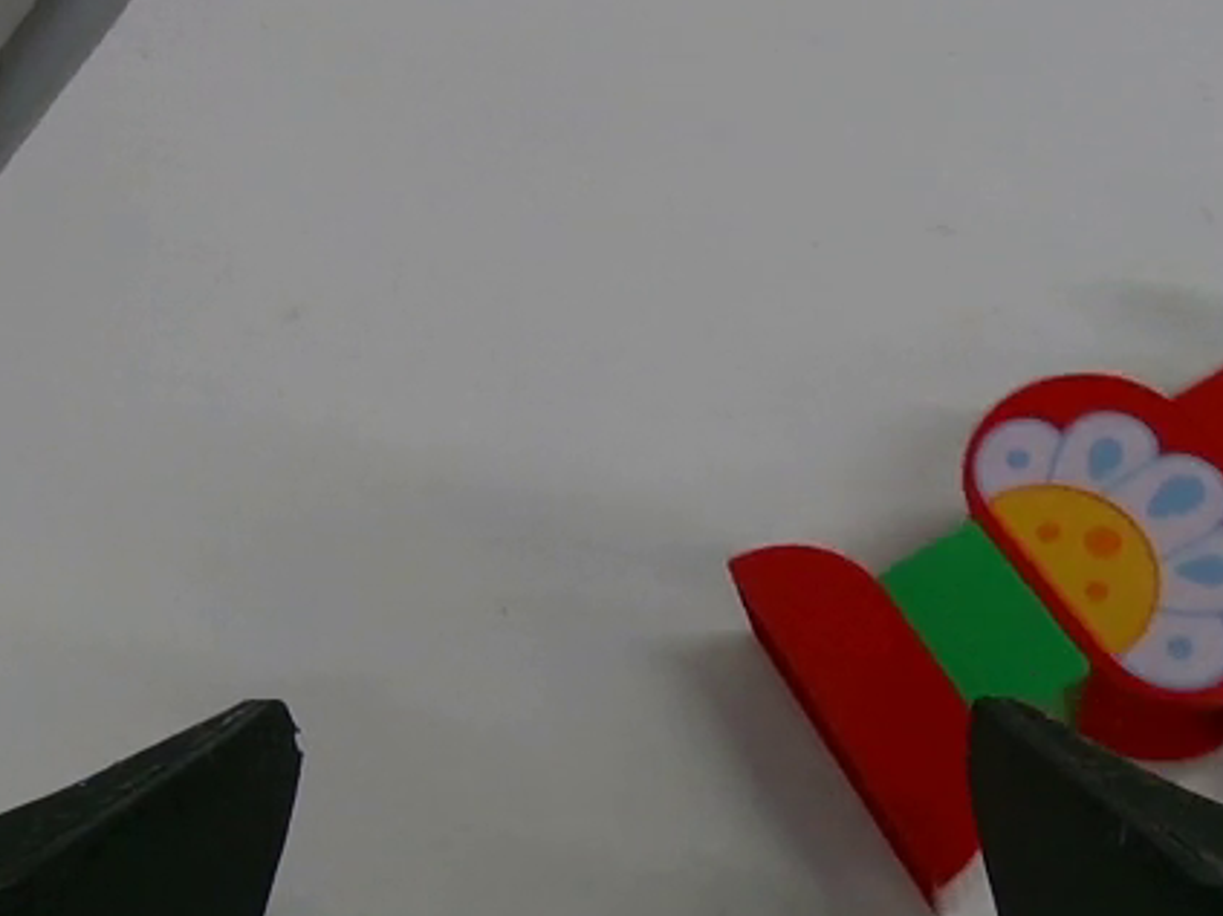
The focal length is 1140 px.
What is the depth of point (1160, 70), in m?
0.285
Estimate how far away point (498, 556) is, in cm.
23.1
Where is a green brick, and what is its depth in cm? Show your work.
Location: (978, 614)
Endpoints: (943, 670), (1037, 598)
Apparent span = √((1037 − 943)² + (670 − 598)²) = 118 px
Real span ≈ 1.9 cm
Depth = focal length × real span / apparent span = 1140 × 1.9 / 118 = 18.4 cm
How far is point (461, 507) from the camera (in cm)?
23.7
